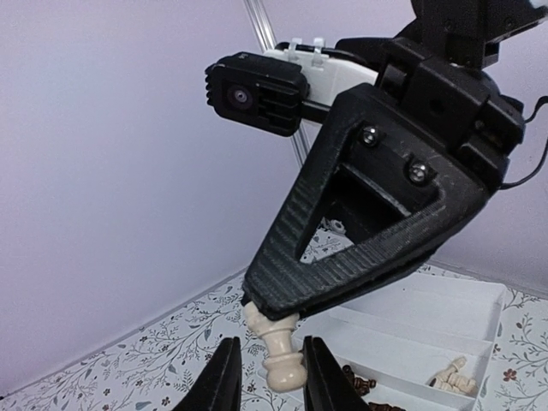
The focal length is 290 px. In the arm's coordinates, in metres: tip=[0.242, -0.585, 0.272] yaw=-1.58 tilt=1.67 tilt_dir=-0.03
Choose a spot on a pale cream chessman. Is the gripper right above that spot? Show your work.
Pale cream chessman: at (286, 376)
Spot straight below the gripper: (272, 348)
Offset right in the image ≈ 0.006 m
Offset up in the image ≈ -0.022 m
Image right, in the arm's axes = (cos(yaw), sin(yaw)) = (cos(-1.58), sin(-1.58)) = (-0.009, -1.000)
Image up, in the arm's axes = (-sin(yaw), cos(yaw)) = (1.000, -0.009)
Move = offset right * image right + offset up * image up = 0.006 * (-0.009, -1.000) + (-0.022) * (1.000, -0.009) = (-0.022, -0.006) m
New position = tip + move = (0.242, -0.585) + (-0.022, -0.006) = (0.220, -0.591) m
Distance to move = sqrt((-0.022)^2 + (-0.006)^2) = 0.023 m
Lined up (within 0.02 m)? 0.023 >= 0.02, so no
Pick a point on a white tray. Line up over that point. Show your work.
White tray: at (398, 334)
Spot straight below the gripper: (272, 348)
Offset right in the image ≈ 0.109 m
Offset up in the image ≈ 0.202 m
Image right, in the arm's axes = (cos(yaw), sin(yaw)) = (cos(-1.58), sin(-1.58)) = (-0.009, -1.000)
Image up, in the arm's axes = (-sin(yaw), cos(yaw)) = (1.000, -0.009)
Move = offset right * image right + offset up * image up = 0.109 * (-0.009, -1.000) + 0.202 * (1.000, -0.009) = (0.201, -0.111) m
New position = tip + move = (0.242, -0.585) + (0.201, -0.111) = (0.443, -0.696) m
Distance to move = sqrt(0.201^2 + (-0.111)^2) = 0.230 m
Lined up before moving (within 0.02 m)? 0.230 >= 0.02, so no
